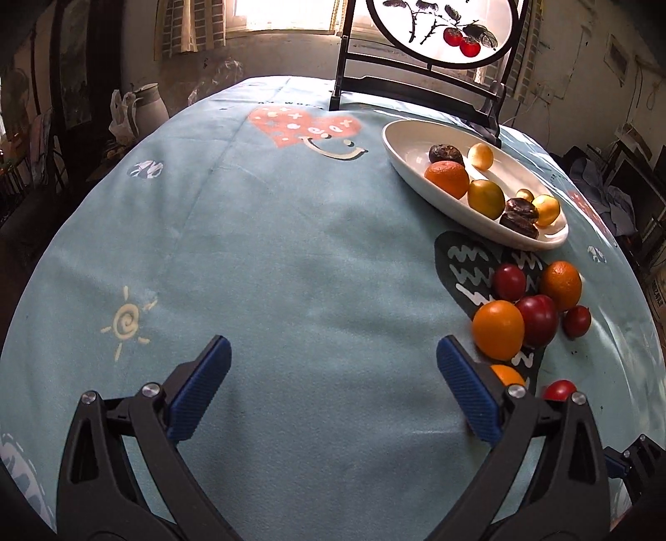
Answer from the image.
Operator: please estimate depth for pixel (215, 384)
Tell me briefly.
Robot: Estimated at 9.1 cm.
Operator: Need depth of pixel (466, 71) from the camera. Tell me briefly.
Robot: The camera is 70.9 cm from pixel (466, 71).
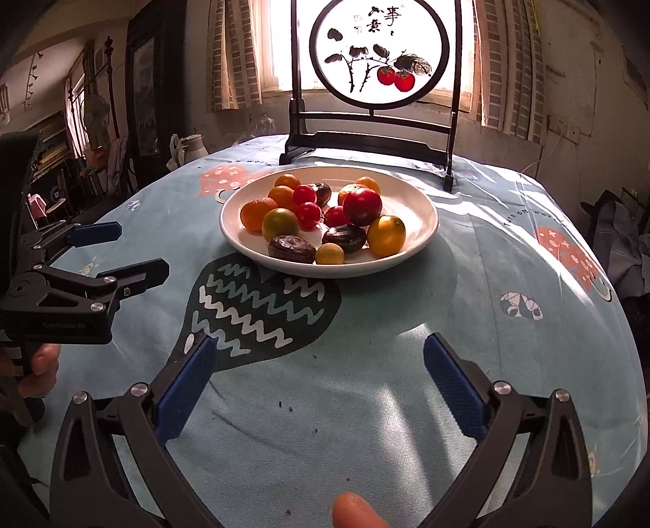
Operator: please estimate depth for pixel (155, 343)
Tell me briefly.
Robot: Estimated at 17.3 cm.
Operator: Need depth of pixel (173, 371) from the camera. Tell me briefly.
Robot: The camera is 7.2 cm from pixel (173, 371).
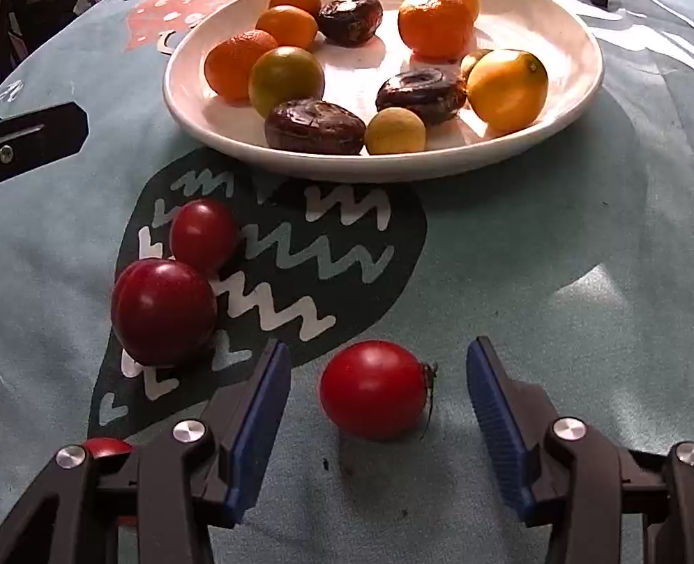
Operator: please estimate depth for pixel (72, 311)
Tell me briefly.
Robot: Estimated at 17.2 cm.
Operator: Need depth of pixel (402, 244) from the camera. Tell me briefly.
Robot: The camera is 16.6 cm from pixel (402, 244).
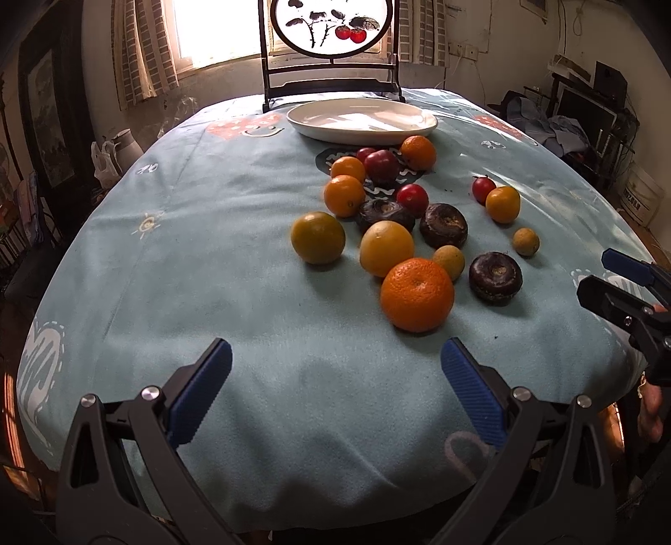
Operator: please estimate depth for pixel (264, 326)
Tell me briefly.
Robot: Estimated at 15.6 cm.
Operator: Need depth of pixel (273, 84) from the camera. Tell me briefly.
Robot: The camera is 100.3 cm from pixel (273, 84).
